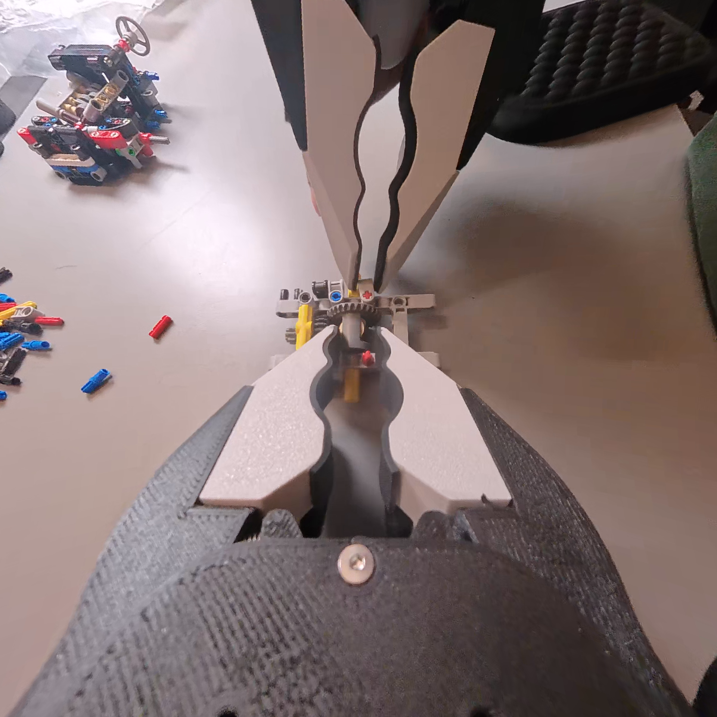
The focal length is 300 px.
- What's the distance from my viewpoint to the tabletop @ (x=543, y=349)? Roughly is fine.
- 163 mm
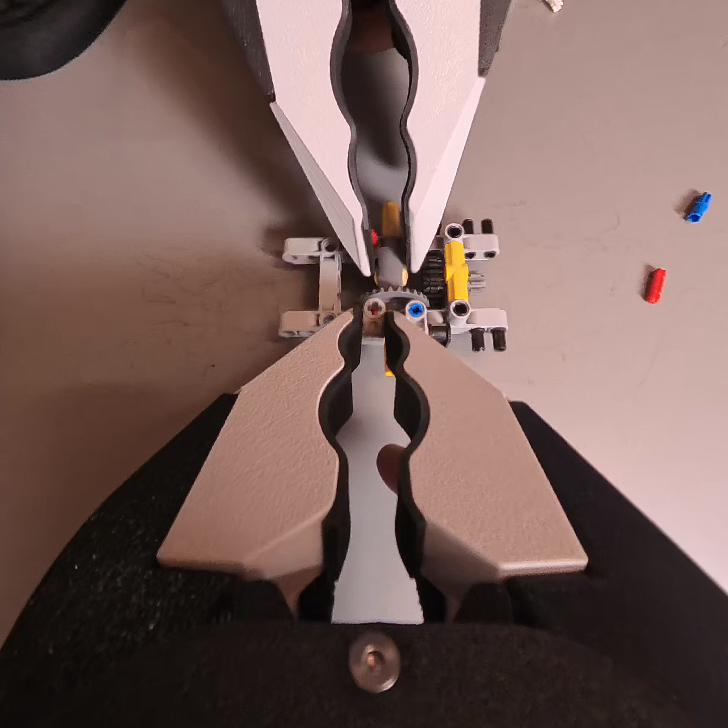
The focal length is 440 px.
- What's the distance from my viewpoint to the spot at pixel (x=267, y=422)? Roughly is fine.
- 89 mm
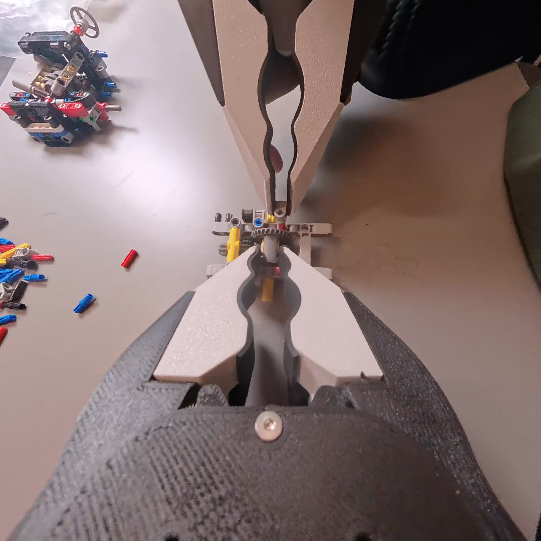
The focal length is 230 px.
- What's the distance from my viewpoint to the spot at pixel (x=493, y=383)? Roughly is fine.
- 135 mm
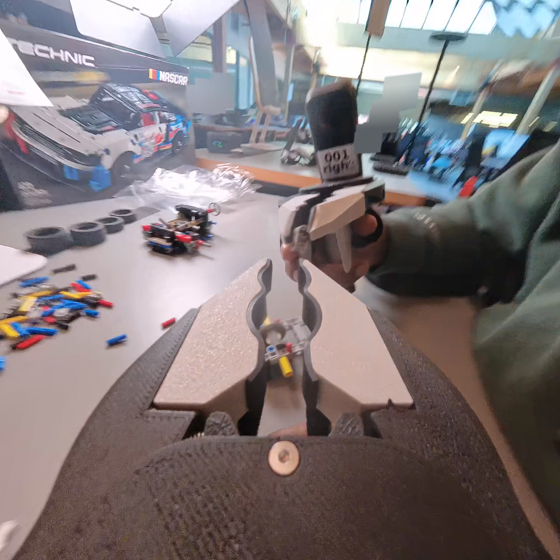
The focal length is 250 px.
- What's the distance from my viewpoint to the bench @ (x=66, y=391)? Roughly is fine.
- 188 mm
